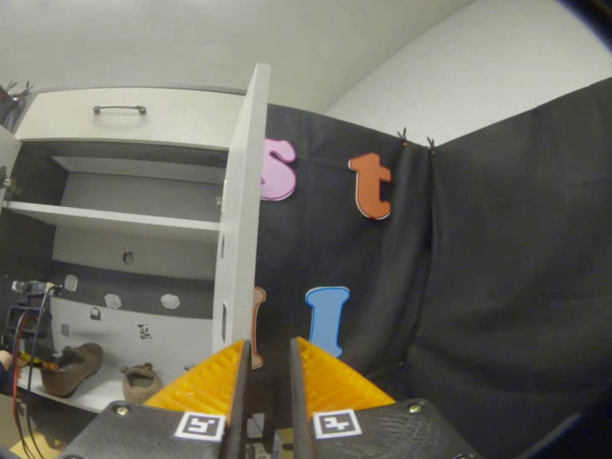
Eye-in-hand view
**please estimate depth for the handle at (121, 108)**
14.9 inches.

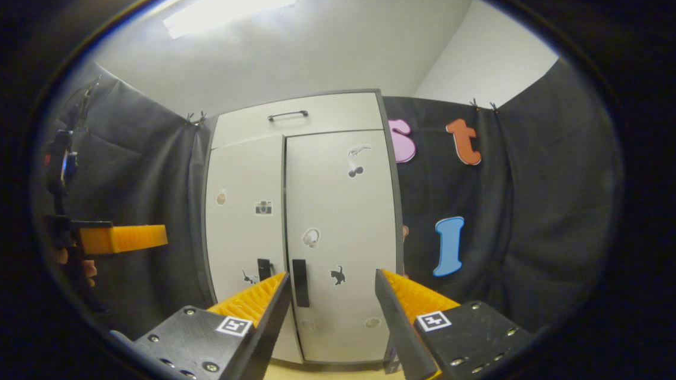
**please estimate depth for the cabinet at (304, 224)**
16.2 inches.

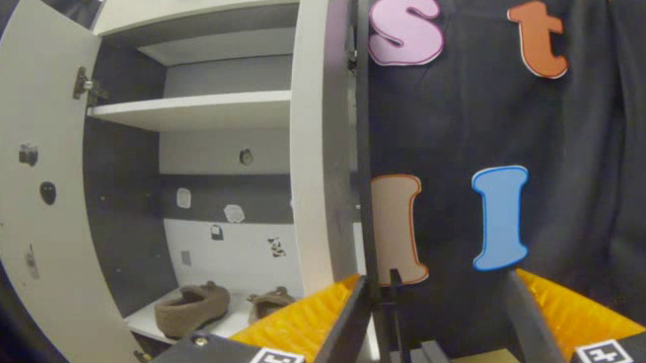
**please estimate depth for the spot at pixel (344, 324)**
4.4 inches.

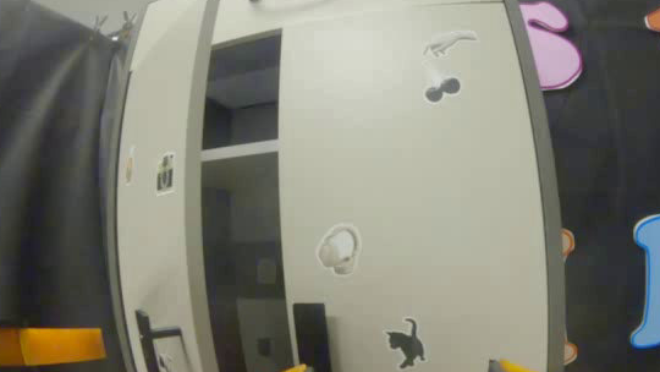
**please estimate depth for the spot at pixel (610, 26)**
23.0 inches.

